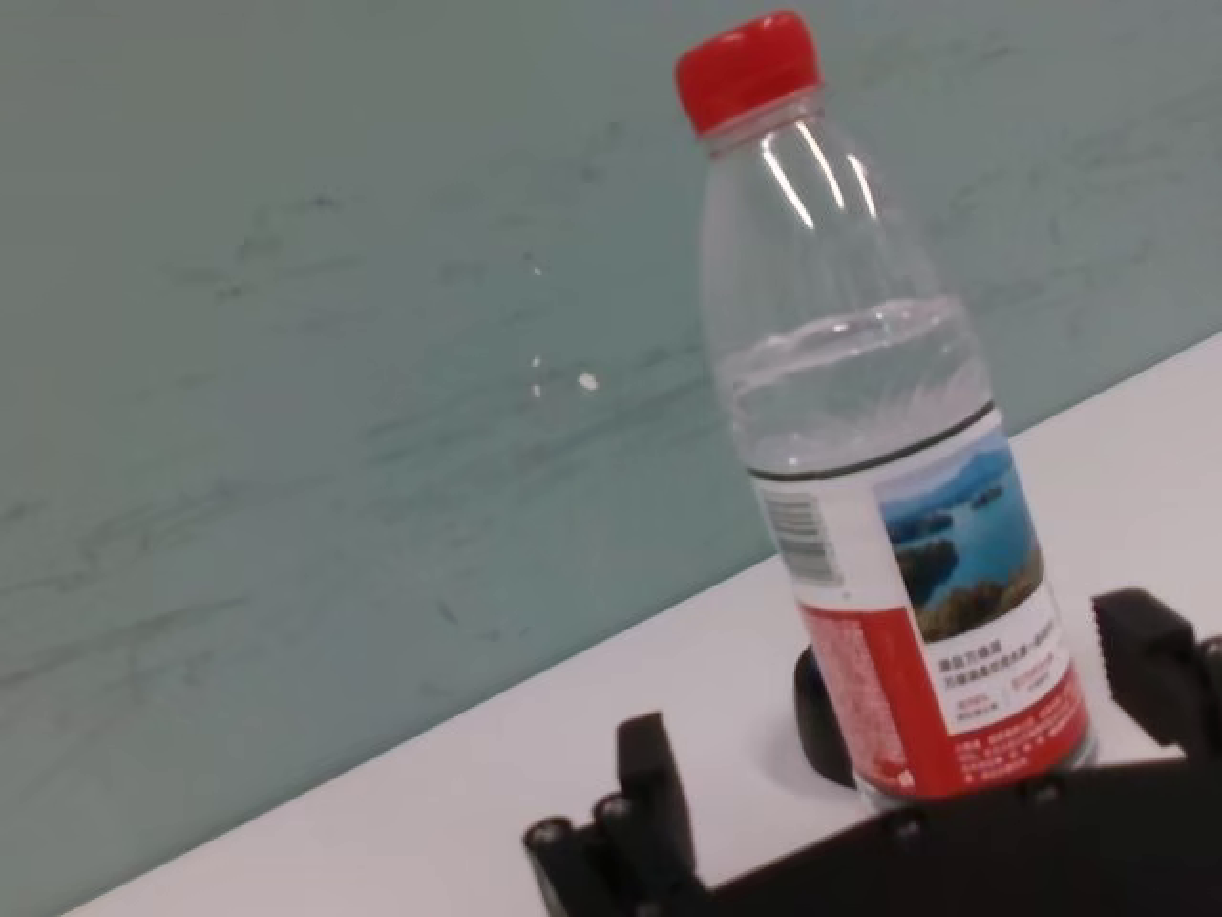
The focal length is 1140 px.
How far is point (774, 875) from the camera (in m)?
0.138
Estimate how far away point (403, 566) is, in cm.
53.3
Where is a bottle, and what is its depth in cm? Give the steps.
Pixel: (850, 373)
Edges: (738, 452), (986, 369)
Size in the image = √((986 − 738)² + (452 − 369)²) = 262 px
Actual size ≈ 6.2 cm
Distance = focal length × actual size / size in the image = 1140 × 6.2 / 262 = 27.0 cm
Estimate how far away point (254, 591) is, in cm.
50.7
